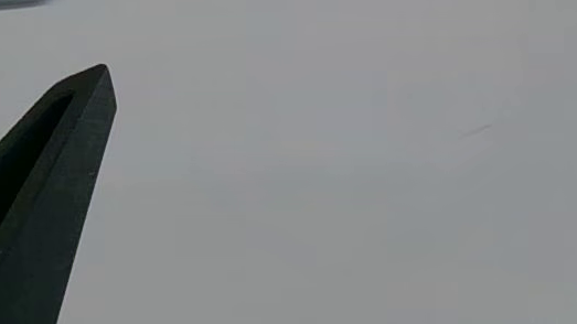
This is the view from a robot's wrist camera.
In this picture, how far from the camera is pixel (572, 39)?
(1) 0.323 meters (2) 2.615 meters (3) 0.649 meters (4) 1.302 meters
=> 1
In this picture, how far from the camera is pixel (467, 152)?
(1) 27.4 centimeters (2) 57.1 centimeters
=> 1
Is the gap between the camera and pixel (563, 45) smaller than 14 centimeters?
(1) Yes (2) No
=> 2
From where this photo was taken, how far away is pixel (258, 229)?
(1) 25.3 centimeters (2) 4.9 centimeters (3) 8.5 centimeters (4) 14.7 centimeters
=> 1
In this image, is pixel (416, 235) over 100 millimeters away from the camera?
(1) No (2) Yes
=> 2
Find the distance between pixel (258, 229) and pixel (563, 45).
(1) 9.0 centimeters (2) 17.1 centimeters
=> 2
